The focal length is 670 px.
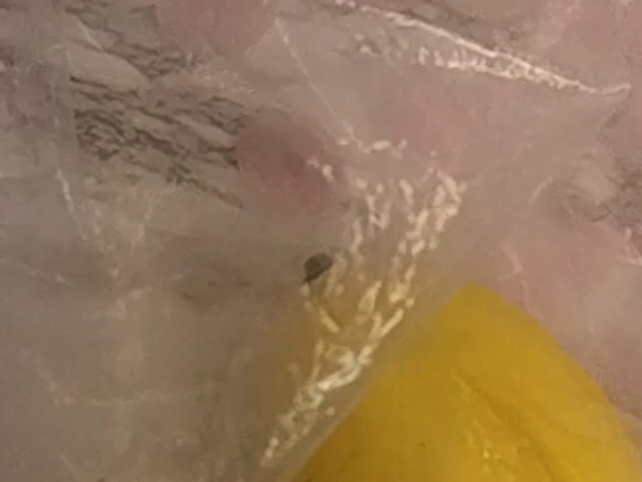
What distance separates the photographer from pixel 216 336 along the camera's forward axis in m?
0.123

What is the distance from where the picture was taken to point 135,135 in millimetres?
129

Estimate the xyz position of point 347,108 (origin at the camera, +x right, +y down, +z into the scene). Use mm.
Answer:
(6, -31, 153)

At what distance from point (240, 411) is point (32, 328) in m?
0.041

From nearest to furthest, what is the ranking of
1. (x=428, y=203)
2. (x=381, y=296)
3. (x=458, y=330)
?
(x=458, y=330) < (x=381, y=296) < (x=428, y=203)

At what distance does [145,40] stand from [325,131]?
0.044 m

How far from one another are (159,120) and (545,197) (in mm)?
102

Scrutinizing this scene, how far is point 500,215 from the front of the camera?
164mm

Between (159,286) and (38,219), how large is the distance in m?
0.026

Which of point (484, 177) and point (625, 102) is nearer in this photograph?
point (484, 177)

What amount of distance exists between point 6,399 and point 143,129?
0.059m

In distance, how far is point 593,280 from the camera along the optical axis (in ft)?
0.571

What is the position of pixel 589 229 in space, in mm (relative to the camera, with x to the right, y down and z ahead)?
(75, -5, 179)

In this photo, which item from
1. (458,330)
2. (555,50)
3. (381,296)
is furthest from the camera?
(555,50)

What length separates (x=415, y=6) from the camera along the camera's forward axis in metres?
0.173

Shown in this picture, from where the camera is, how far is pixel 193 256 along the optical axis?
12.7 cm

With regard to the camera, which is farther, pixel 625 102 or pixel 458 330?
pixel 625 102

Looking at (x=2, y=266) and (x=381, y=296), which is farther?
(x=381, y=296)

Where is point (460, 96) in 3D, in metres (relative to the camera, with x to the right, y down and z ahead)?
(0.036, -0.038, 0.170)

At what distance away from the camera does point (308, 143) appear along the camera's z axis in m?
0.146

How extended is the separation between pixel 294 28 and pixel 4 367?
3.91 inches

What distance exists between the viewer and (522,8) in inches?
7.62

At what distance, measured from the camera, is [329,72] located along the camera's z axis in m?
0.154
